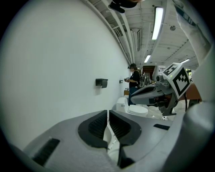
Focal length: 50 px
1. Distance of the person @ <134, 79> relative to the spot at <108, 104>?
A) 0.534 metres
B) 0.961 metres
B
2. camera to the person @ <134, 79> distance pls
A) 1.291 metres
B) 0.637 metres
A
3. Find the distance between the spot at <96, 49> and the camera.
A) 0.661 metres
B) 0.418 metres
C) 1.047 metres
A
